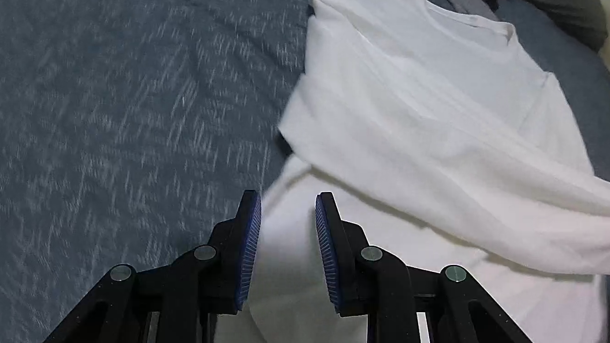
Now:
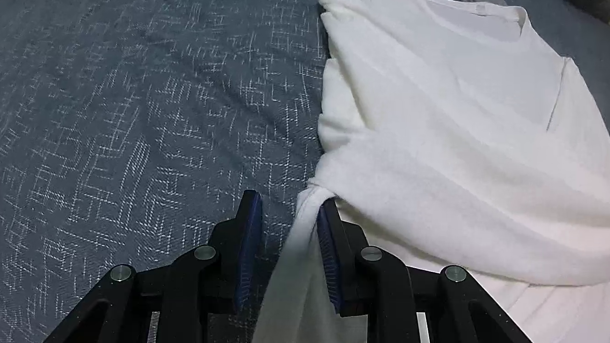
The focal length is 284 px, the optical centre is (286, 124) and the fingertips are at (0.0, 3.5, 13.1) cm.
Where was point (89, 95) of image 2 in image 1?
[138, 42]
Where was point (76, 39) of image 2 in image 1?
out of view
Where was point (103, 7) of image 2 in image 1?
out of view
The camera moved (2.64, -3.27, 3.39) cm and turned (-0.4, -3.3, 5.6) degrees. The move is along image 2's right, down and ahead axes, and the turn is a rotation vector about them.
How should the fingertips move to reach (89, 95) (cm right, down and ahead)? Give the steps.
In image 1: (138, 42)
Lens distortion: too large to triangulate
Depth ≈ 15.2 cm
Right of the camera ≈ -12.9 cm
Down from the camera ≈ -1.8 cm
Offset = (right, down, depth) − fingertips = (-12.9, -1.8, 15.2) − (0.0, 3.5, 13.1) = (-12.9, -5.3, 2.1) cm
Between the fingers? no
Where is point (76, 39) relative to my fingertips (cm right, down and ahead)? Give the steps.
In image 1: out of view, so can't triangulate
Depth ≈ 18.2 cm
Right of the camera ≈ -17.6 cm
Down from the camera ≈ -7.1 cm
Offset = (right, down, depth) − fingertips = (-17.6, -7.1, 18.2) − (0.0, 3.5, 13.1) = (-17.6, -10.6, 5.1) cm
Between the fingers? no
